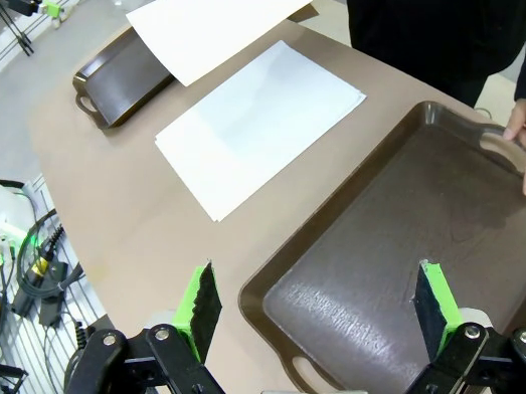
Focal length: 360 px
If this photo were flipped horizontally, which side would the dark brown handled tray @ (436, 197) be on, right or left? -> left
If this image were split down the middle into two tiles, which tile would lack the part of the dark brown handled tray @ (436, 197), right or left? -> left
